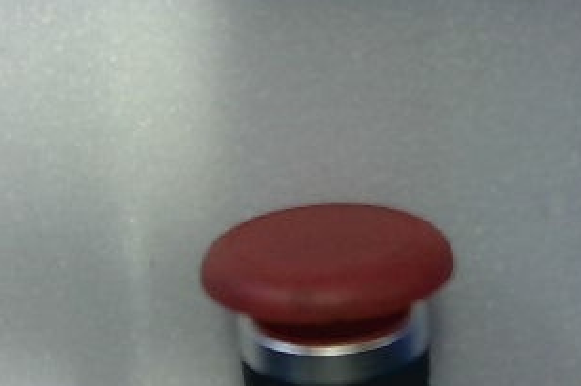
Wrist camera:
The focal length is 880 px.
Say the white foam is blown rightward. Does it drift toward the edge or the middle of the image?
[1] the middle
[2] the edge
1
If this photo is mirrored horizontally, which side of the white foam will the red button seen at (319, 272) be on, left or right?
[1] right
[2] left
2
